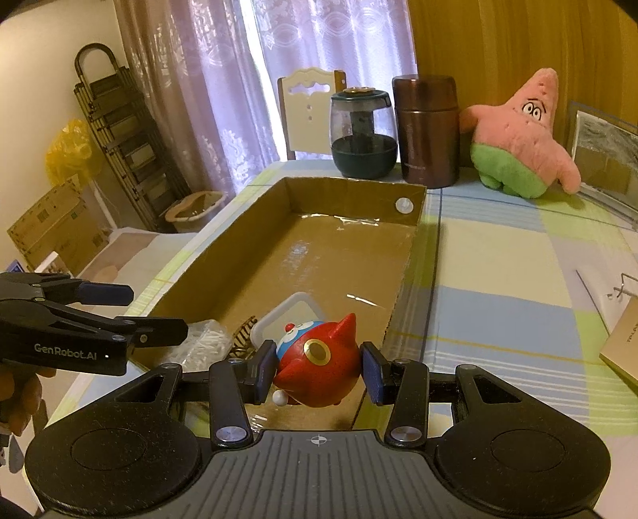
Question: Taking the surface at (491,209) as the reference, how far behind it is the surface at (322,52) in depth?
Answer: 27.8 inches.

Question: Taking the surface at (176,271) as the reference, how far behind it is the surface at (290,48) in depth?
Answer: 28.8 inches.

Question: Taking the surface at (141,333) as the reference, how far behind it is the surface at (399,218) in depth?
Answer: 10.0 inches.

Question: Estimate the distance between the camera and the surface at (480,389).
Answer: 3.0 inches.

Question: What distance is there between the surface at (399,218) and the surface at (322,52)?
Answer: 47.0 inches.

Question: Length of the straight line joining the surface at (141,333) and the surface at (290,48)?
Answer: 59.8 inches.

